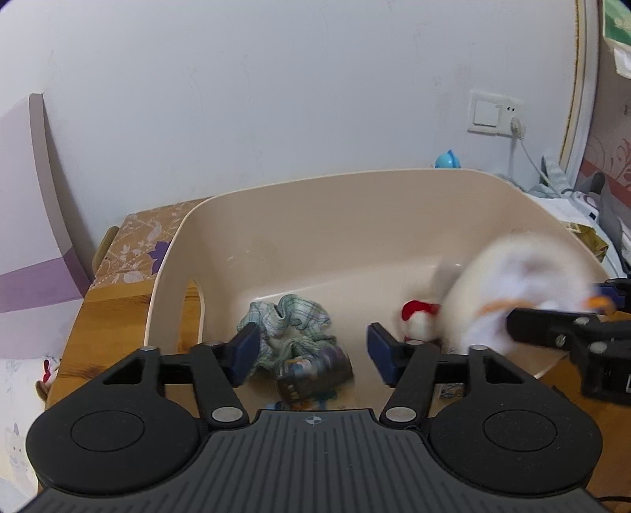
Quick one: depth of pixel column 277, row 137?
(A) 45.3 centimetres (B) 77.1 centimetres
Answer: (A) 45.3 centimetres
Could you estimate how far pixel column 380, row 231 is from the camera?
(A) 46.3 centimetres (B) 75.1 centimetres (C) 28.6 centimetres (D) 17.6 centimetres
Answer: (C) 28.6 centimetres
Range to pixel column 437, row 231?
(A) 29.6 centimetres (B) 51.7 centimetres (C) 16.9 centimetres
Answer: (A) 29.6 centimetres
